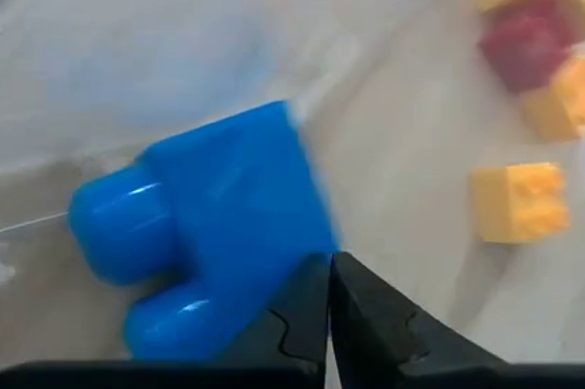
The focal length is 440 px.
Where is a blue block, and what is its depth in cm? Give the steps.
Location: (209, 213)
Edge pixels: (115, 283), (316, 186)
Size in the image = √((316 - 115)² + (283 - 186)²) = 223 px
Physical size ≈ 5.7 cm
Distance from the camera = focal length · physical size / size in the image = 440 · 5.7 / 223 = 11.2 cm
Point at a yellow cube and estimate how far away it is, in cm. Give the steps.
Location: (522, 213)
Edge pixels: (475, 208), (562, 199)
Size in the image = √((562 - 475)² + (208 - 199)²) = 87 px
Physical size ≈ 3.6 cm
Distance from the camera = focal length · physical size / size in the image = 440 · 3.6 / 87 = 18.2 cm
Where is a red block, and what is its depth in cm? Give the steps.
Location: (525, 42)
Edge pixels: (509, 11), (549, 78)
Size in the image = √((549 - 509)² + (78 - 11)²) = 78 px
Physical size ≈ 3.5 cm
Distance from the camera = focal length · physical size / size in the image = 440 · 3.5 / 78 = 19.7 cm
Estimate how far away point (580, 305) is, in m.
0.236
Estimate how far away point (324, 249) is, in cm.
11.8
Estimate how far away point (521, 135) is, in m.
0.218
